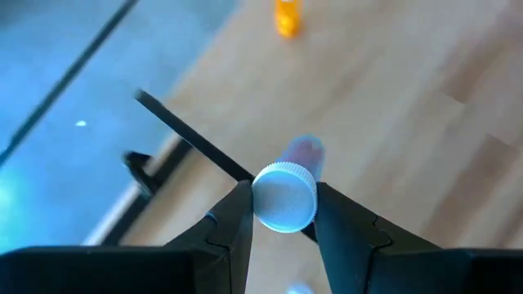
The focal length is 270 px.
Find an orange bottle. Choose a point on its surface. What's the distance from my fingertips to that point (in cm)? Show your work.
Where the fingertips would meet: at (287, 195), depth ≈ 11.0 cm
Orange bottle: at (288, 16), depth ≈ 23.4 cm
Ahead = object depth - fingertip depth = 23.4 - 11.0 = 12.4 cm
Right of the fingertips ≈ 1.2 cm
Down from the fingertips ≈ -13.7 cm
Total distance = √(ahead² + right² + down²) = √(12.4² + 1.2² + (-13.7)²) = 18.5 cm
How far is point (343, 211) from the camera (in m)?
0.078
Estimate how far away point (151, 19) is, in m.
1.431
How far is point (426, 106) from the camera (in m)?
0.232
